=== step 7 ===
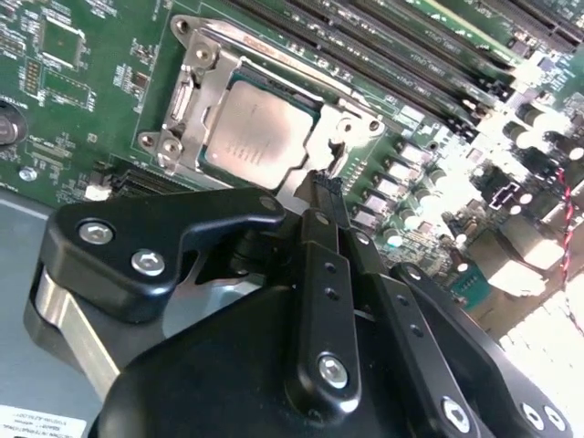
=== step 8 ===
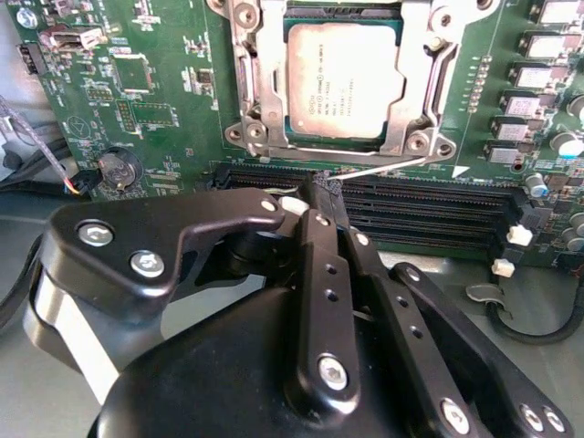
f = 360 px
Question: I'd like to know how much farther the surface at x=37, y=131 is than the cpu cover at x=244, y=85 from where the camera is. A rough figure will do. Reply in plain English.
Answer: The surface at x=37, y=131 is farther from the camera than the cpu cover at x=244, y=85 by 0.06 m.

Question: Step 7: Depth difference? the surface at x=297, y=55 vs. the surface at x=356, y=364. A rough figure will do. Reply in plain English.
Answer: Relative to the camera, the surface at x=297, y=55 is deeper than the surface at x=356, y=364 by 0.09 m.

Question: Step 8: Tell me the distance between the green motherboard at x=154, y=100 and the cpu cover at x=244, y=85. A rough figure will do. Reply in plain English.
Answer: Straight-line distance, the green motherboard at x=154, y=100 to the cpu cover at x=244, y=85: 0.05 m.

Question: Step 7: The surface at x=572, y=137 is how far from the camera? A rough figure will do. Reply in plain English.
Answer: From the look of it, the surface at x=572, y=137 is 0.17 m from the camera.

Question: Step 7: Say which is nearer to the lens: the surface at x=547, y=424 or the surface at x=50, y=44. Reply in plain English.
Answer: Of the surface at x=547, y=424 and the surface at x=50, y=44, the one in front from the camera's view is the surface at x=547, y=424.

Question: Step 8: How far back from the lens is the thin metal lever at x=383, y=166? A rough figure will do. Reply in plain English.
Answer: In camera coordinates, the thin metal lever at x=383, y=166 has a depth of 0.16 m.

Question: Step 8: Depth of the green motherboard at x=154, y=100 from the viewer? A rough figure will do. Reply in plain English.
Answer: Relative to the camera, the green motherboard at x=154, y=100 sits at a depth of 0.17 m.

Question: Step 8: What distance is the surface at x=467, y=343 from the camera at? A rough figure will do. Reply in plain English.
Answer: The camera is separated from the surface at x=467, y=343 by 0.09 m.

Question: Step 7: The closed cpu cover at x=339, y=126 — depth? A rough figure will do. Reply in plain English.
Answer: The closed cpu cover at x=339, y=126 appears at a camera distance of 0.16 m.

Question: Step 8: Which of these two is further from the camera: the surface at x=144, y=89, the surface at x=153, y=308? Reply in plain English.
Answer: Between the surface at x=153, y=308 and the surface at x=144, y=89, the one that lies farther from the camera is the surface at x=144, y=89.

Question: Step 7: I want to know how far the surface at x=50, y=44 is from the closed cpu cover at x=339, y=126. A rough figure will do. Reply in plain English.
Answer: Straight-line distance, the surface at x=50, y=44 to the closed cpu cover at x=339, y=126: 0.13 m.

